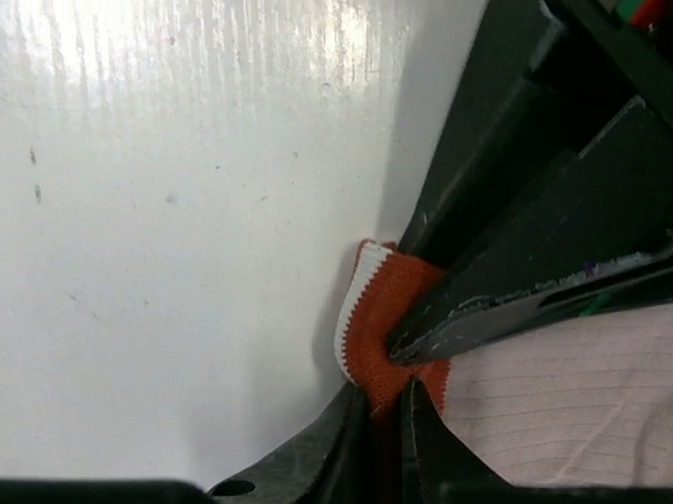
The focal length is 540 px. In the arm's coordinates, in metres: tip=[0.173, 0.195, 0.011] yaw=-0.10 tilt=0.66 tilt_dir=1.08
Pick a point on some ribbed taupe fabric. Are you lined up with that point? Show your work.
Ribbed taupe fabric: at (658, 395)
Where the gripper would land if lowered vertically: (385, 390)
Offset right in the image ≈ 0.100 m
Offset up in the image ≈ -0.017 m
Image right, in the arm's axes = (cos(yaw), sin(yaw)) = (cos(-0.10), sin(-0.10)) = (0.995, -0.100)
Image up, in the arm's axes = (-sin(yaw), cos(yaw)) = (0.100, 0.995)
Move = offset right × image right + offset up × image up = 0.100 × (0.995, -0.100) + (-0.017) × (0.100, 0.995) = (0.098, -0.027) m
New position = tip + move = (0.173, 0.195) + (0.098, -0.027) = (0.271, 0.168) m
Distance to move = √(0.098² + (-0.027)²) = 0.102 m
Lined up (within 0.02 m)? 0.102 ≥ 0.02, so no
